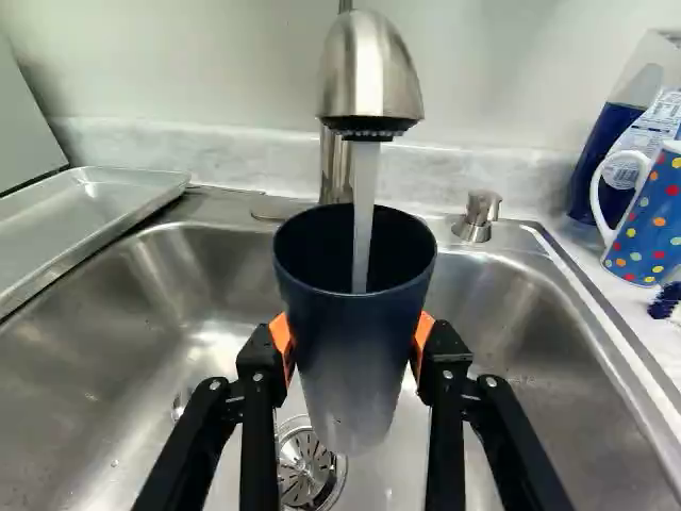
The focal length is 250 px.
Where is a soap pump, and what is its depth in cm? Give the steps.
Pixel: (481, 212)
Opposite edges: (467, 240), (491, 190)
Apparent span = sqrt((491 - 467)**2 + (240 - 190)**2) = 55 px
Physical span ~ 6.9 cm
Distance = focal length * physical span / apparent span = 250 * 6.9 / 55 = 31.4 cm
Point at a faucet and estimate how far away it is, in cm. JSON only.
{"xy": [370, 69], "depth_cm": 10.6}
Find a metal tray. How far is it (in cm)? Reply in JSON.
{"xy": [90, 218], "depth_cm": 35.1}
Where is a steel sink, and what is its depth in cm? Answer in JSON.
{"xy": [97, 351], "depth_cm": 29.0}
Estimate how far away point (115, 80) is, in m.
0.39
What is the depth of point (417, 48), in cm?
32.9
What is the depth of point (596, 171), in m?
0.30
